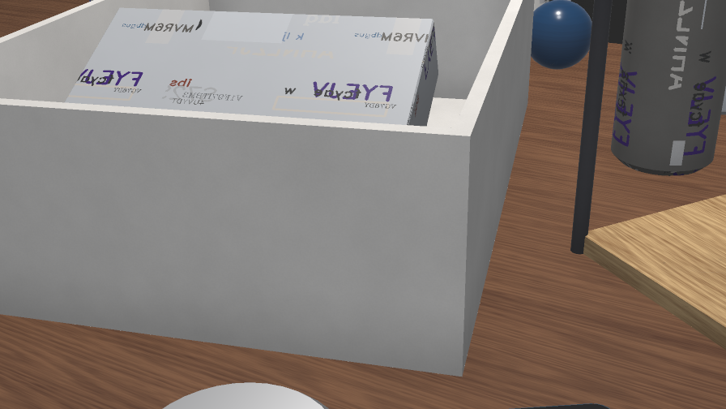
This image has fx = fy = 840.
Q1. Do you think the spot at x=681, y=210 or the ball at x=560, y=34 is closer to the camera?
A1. spot at x=681, y=210

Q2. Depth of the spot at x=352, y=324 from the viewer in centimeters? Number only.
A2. 39.4

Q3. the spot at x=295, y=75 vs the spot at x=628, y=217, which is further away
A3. spot at x=628, y=217

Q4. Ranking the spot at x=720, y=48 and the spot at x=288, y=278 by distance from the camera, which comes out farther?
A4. spot at x=720, y=48

